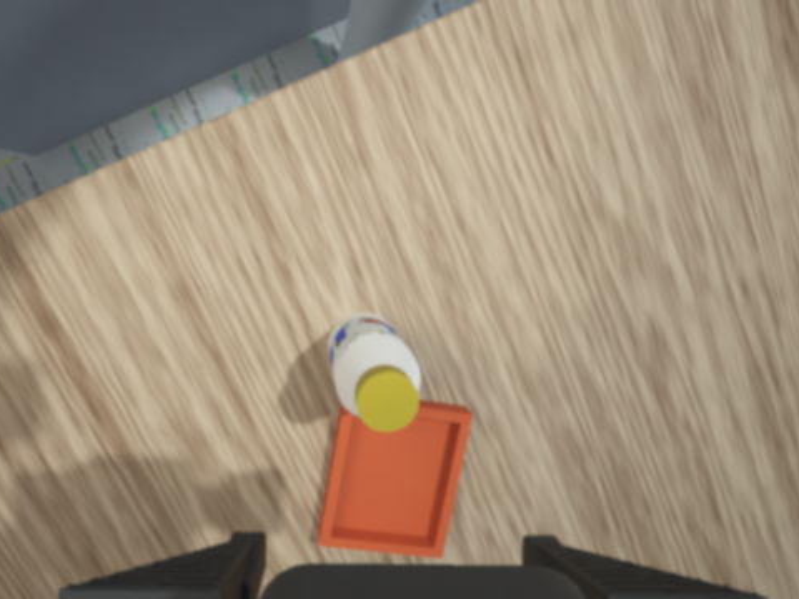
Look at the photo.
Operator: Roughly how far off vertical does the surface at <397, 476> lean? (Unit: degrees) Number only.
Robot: 90
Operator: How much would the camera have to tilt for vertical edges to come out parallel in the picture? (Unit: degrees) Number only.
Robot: 76
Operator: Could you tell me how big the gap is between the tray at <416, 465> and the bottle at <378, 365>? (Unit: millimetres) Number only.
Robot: 9
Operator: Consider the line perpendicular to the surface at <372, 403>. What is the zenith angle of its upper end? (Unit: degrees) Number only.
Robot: 0
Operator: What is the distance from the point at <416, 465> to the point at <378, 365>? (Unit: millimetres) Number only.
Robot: 145
